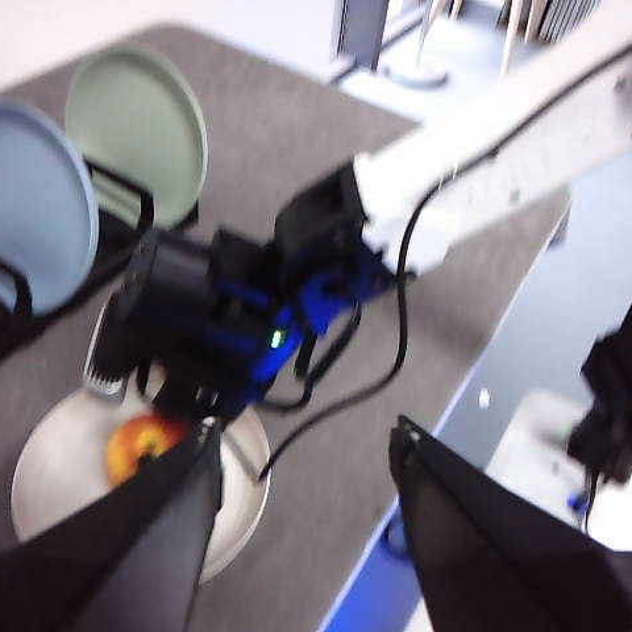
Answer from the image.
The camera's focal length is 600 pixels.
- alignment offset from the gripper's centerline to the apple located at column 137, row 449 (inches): 5 left and 8 down
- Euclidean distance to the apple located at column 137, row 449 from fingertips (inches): 15
